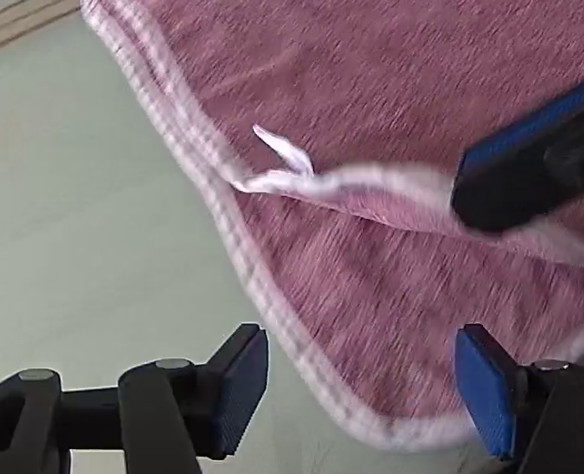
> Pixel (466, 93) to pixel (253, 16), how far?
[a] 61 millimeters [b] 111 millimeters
b
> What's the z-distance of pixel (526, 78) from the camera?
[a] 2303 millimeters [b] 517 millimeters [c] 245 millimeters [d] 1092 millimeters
c
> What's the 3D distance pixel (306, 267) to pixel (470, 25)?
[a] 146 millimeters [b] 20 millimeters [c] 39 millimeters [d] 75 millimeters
a
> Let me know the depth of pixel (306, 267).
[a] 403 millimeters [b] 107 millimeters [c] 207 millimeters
c
